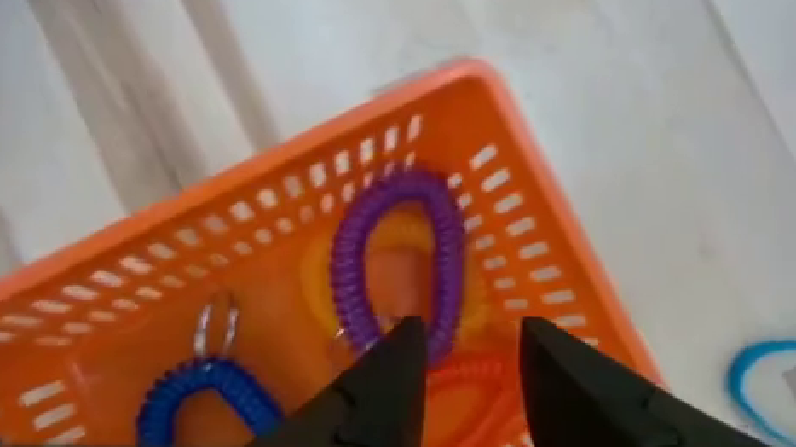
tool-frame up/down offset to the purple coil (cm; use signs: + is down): -1.4
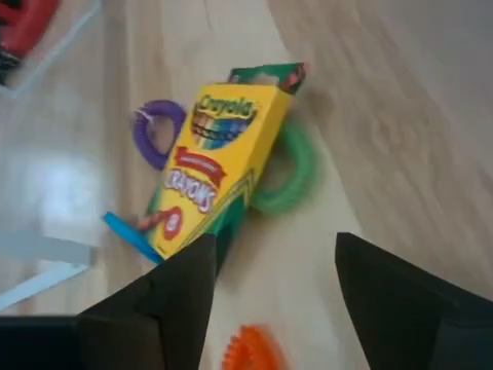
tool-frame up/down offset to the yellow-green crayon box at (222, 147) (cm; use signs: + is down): -1.9
